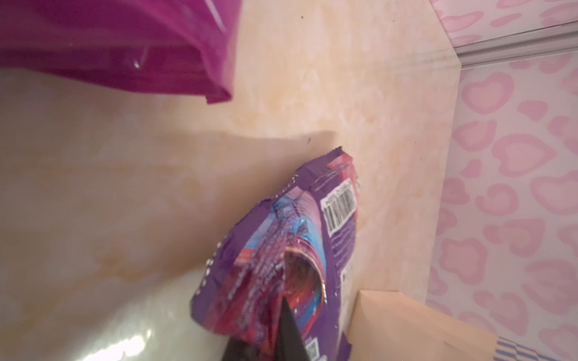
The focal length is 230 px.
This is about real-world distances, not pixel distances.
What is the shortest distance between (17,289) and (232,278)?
0.06 meters

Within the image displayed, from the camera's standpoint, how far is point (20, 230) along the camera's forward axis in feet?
0.19

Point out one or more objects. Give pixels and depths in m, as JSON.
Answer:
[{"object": "purple packet", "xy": [299, 227], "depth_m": 0.093}, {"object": "table", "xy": [83, 184], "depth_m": 0.067}]

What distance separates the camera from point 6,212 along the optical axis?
0.06 meters

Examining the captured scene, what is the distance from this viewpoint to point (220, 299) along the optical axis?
67 mm

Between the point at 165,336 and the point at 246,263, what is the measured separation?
59mm

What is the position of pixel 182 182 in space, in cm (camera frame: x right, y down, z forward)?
(-4.4, 0.1, 9.2)

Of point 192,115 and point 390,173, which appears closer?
point 192,115

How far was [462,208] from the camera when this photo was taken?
525 mm

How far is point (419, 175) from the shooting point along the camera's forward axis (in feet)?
1.16

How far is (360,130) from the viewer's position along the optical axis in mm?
204

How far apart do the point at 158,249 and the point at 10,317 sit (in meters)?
0.04

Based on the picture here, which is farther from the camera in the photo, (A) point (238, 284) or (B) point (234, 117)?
(B) point (234, 117)

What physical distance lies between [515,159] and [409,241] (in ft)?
0.94

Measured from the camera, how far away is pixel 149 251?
0.281 ft

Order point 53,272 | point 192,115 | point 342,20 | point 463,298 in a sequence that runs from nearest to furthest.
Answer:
point 53,272, point 192,115, point 342,20, point 463,298

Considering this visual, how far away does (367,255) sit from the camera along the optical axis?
0.824 ft

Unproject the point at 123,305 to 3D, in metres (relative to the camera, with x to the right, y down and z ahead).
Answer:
(-0.062, 0.044, 0.081)
